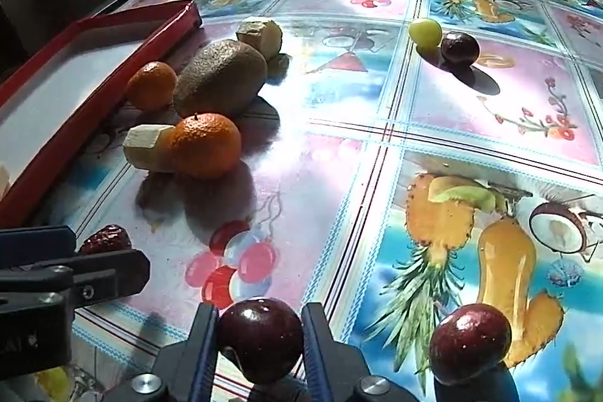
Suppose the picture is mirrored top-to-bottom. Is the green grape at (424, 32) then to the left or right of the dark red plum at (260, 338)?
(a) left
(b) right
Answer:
b
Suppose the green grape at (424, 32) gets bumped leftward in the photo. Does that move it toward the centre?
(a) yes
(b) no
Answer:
a
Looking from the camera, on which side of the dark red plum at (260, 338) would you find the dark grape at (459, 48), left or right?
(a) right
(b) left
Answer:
a
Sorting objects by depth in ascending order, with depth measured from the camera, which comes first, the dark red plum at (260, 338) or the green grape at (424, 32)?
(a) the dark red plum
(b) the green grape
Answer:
a
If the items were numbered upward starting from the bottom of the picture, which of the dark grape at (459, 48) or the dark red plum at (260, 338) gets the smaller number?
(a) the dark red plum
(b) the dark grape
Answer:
a
